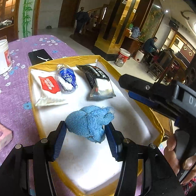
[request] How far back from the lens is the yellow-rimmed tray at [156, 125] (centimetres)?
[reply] 19.8 centimetres.
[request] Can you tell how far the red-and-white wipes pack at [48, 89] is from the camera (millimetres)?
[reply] 162 millimetres.
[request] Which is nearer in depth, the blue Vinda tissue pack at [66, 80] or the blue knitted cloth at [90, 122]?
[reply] The blue knitted cloth.
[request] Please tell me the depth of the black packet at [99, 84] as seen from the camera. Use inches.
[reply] 8.2 inches.
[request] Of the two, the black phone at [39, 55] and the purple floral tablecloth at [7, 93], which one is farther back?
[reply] The black phone.
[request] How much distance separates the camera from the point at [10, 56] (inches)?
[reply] 9.4 inches.
